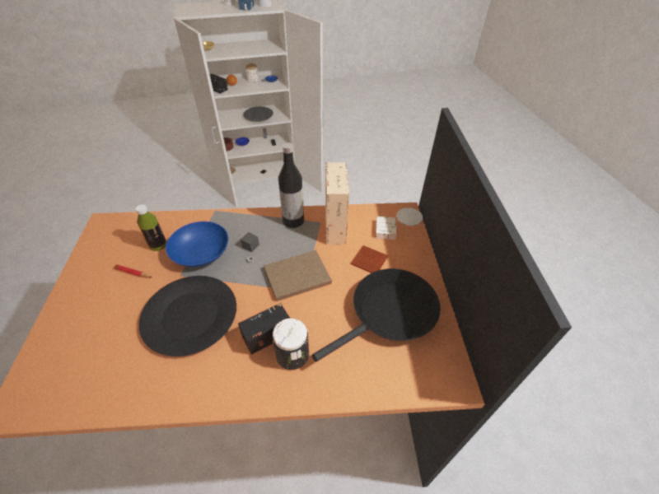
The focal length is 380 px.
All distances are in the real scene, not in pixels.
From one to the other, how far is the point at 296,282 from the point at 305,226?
0.259 meters

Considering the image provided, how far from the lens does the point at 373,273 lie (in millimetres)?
1130

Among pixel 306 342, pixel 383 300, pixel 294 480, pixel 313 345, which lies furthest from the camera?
pixel 294 480

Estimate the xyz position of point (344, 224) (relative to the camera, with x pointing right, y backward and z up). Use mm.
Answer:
(48, -1198, 71)

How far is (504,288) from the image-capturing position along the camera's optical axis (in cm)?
82.7

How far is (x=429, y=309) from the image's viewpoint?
42.59 inches

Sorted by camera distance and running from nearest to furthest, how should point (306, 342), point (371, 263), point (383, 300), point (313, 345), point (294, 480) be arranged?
point (306, 342)
point (313, 345)
point (383, 300)
point (371, 263)
point (294, 480)

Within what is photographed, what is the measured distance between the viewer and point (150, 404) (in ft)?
2.978

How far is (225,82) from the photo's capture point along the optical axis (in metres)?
2.388

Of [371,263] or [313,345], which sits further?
[371,263]

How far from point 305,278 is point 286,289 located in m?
0.067

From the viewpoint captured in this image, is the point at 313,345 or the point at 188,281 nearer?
the point at 313,345

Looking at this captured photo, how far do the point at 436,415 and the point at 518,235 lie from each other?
81.8cm

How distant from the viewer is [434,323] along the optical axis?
1019mm

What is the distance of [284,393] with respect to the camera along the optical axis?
929mm

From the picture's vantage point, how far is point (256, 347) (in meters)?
0.984

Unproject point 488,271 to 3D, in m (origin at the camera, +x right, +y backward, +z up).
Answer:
(0.373, -0.900, -0.057)

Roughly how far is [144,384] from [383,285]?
688 millimetres

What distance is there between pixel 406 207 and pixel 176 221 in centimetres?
81.5

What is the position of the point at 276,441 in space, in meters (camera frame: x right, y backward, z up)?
(-0.231, -1.662, -0.846)

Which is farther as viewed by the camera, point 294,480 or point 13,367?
point 294,480

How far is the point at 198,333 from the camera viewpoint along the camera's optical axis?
1031mm

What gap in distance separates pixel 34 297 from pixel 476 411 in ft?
7.744
